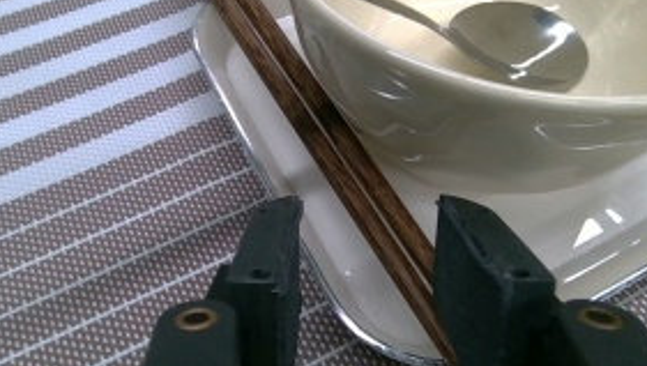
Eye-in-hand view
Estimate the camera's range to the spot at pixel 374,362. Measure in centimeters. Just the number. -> 12.6
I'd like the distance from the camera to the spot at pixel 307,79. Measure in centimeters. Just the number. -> 14.3
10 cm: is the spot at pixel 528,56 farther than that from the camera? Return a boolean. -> true
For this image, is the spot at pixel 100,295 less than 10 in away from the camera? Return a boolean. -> true
